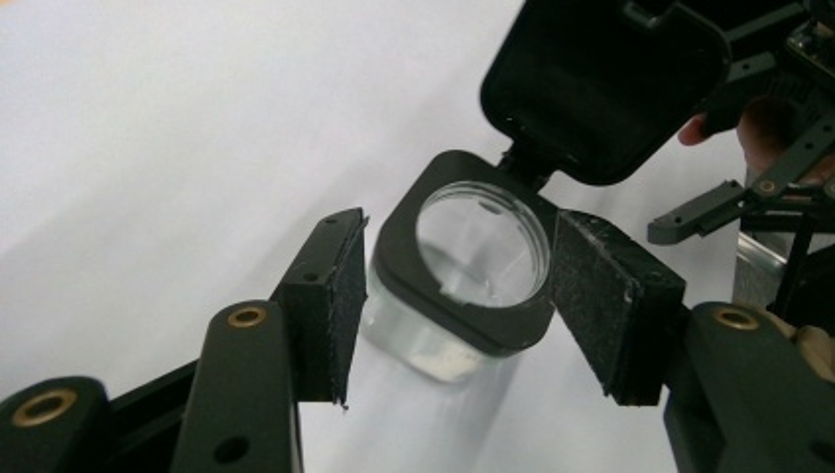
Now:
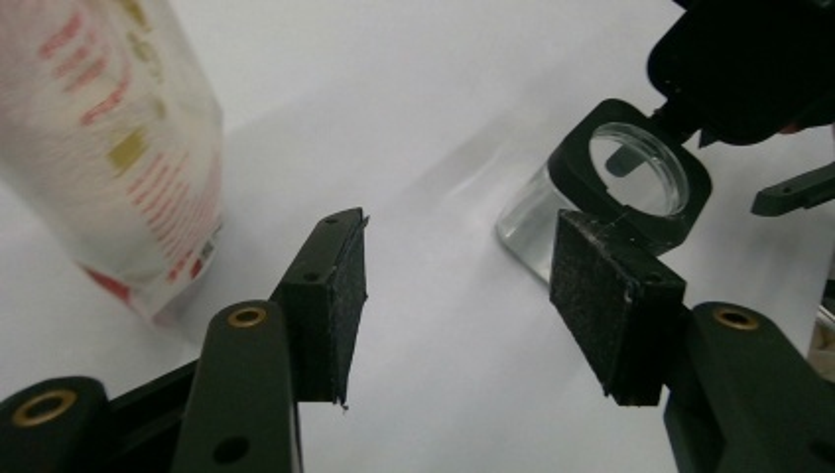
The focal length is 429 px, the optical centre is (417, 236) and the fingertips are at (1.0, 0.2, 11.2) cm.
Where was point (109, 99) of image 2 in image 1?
out of view
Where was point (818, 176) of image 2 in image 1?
[709, 201]
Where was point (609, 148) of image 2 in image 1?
[459, 210]
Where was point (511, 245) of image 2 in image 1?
[373, 334]
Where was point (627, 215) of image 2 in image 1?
[471, 318]
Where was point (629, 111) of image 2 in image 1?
[470, 163]
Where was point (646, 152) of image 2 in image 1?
[501, 208]
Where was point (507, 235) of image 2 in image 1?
[367, 322]
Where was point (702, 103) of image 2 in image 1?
[553, 138]
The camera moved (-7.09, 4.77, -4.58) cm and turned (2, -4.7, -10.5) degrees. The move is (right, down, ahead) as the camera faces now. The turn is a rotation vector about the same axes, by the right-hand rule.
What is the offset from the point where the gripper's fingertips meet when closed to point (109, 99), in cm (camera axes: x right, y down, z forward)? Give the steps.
In image 1: out of view, so can't triangulate
Estimated depth ≈ 11.3 cm
Right of the camera = (x - centre x) × depth / focal length = (109 - 417) × 11.3 / 429 = -8.1 cm
Down from the camera = (y - centre y) × depth / focal length = (99 - 236) × 11.3 / 429 = -3.6 cm
From the fingertips = (right, down, depth) - fingertips = (-8.1, -3.6, 11.3) - (1.0, 0.2, 11.2) = (-9.1, -3.8, 0.1) cm
Would the fingertips close on that exact spot? no
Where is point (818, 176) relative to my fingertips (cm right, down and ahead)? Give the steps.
In image 1: (709, 201)
Lens distortion: small
With the camera's turn undone = (709, 201) rotated by (-2, 4.7, 10.5) degrees = (764, 275)
Disparity in y = 275 - 176 = 99 px
Pixels from centre = 275 - 236 = 39 px
Depth = (focal length × move down - pixels from centre × move ahead) / disparity = (429 × 4.77 - 39 × (-4.58)) / 99 = (2046.33 - (-178.62)) / 99 = 2224.95 / 99 = 22.5 cm
Right of the camera ≈ 21.2 cm
Down from the camera ≈ -3.2 cm
From the fingertips = (right, down, depth) - fingertips = (21.2, -3.2, 22.5) - (1.0, 0.2, 11.2) = (20.2, -3.4, 11.3) cm
Would the fingertips close on that exact spot? no
